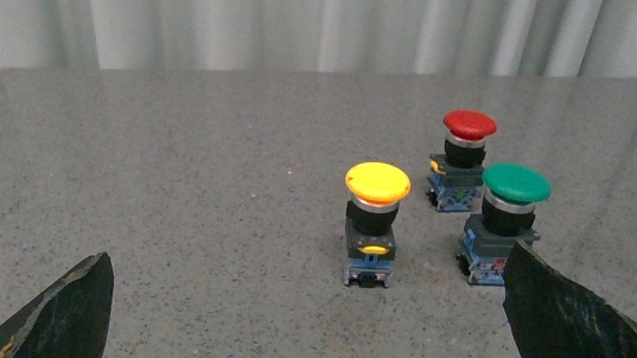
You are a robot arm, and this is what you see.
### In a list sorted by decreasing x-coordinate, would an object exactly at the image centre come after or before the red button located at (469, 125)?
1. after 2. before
1. after

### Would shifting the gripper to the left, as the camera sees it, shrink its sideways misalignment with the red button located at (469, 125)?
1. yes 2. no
2. no

